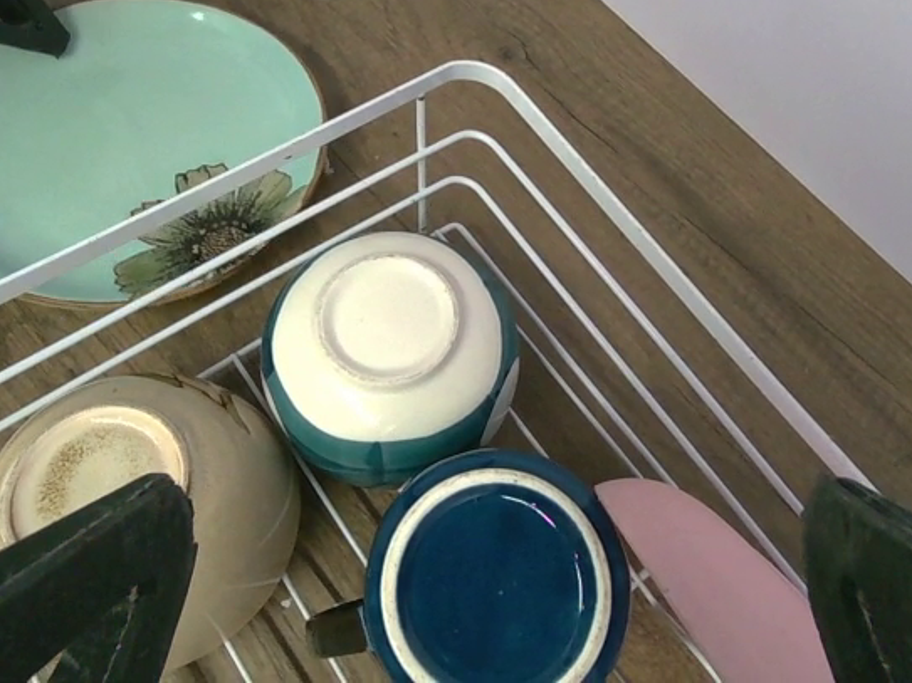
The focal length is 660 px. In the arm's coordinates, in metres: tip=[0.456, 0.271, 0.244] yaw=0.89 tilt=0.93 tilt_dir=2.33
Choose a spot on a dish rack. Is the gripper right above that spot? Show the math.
Dish rack: pixel (457, 67)
Spot straight below the gripper: (427, 569)
Gap right in the image ≈ 0.001 m
Gap up in the image ≈ 0.189 m
Image right, in the arm's axes = (cos(yaw), sin(yaw)) = (cos(0.89), sin(0.89)) = (0.629, 0.777)
Image up, in the arm's axes = (-sin(yaw), cos(yaw)) = (-0.777, 0.629)
Move = gap right · image right + gap up · image up = 0.001 · (0.629, 0.777) + 0.189 · (-0.777, 0.629) = (-0.146, 0.120) m
New position = tip + move = (0.456, 0.271) + (-0.146, 0.120) = (0.310, 0.391) m
Distance to move = √((-0.146)² + 0.120²) = 0.189 m
Lined up (within 0.02 m)? 0.189 ≥ 0.02, so no
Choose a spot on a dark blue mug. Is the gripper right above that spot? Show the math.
Dark blue mug: pixel (494, 574)
Spot straight below the gripper: (427, 569)
Gap right in the image ≈ 0.020 m
Gap up in the image ≈ -0.001 m
Image right, in the arm's axes = (cos(yaw), sin(yaw)) = (cos(0.89), sin(0.89)) = (0.629, 0.777)
Image up, in the arm's axes = (-sin(yaw), cos(yaw)) = (-0.777, 0.629)
Move = gap right · image right + gap up · image up = 0.020 · (0.629, 0.777) + (-0.001) · (-0.777, 0.629) = (0.013, 0.015) m
New position = tip + move = (0.456, 0.271) + (0.013, 0.015) = (0.469, 0.286) m
Distance to move = √(0.013² + 0.015²) = 0.01985 m
Lined up (within 0.02 m)? 0.01985 < 0.02, so yes
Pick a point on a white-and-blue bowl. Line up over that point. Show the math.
White-and-blue bowl: pixel (390, 356)
Spot straight below the gripper: (427, 569)
Gap right in the image ≈ -0.017 m
Gap up in the image ≈ 0.076 m
Image right, in the arm's axes = (cos(yaw), sin(yaw)) = (cos(0.89), sin(0.89)) = (0.629, 0.777)
Image up, in the arm's axes = (-sin(yaw), cos(yaw)) = (-0.777, 0.629)
Move = gap right · image right + gap up · image up = -0.017 · (0.629, 0.777) + 0.076 · (-0.777, 0.629) = (-0.070, 0.035) m
New position = tip + move = (0.456, 0.271) + (-0.070, 0.035) = (0.386, 0.306) m
Distance to move = √((-0.070)² + 0.035²) = 0.078 m
Lined up to begin with (within 0.02 m)? 0.078 ≥ 0.02, so no
